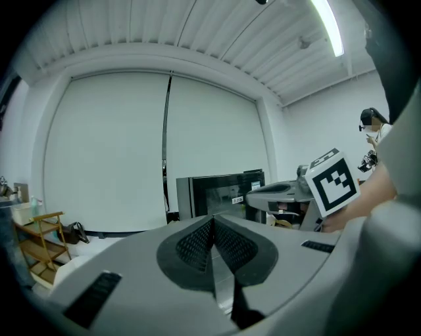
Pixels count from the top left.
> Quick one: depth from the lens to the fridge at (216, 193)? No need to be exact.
34 centimeters.
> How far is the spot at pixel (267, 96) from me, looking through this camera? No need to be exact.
180 centimeters.
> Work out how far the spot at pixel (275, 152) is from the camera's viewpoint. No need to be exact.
163 centimeters.
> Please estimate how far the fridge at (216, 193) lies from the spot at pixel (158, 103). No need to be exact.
126 centimeters.
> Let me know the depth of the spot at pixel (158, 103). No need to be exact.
99 centimeters.
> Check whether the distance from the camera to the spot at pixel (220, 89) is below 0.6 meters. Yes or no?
No.
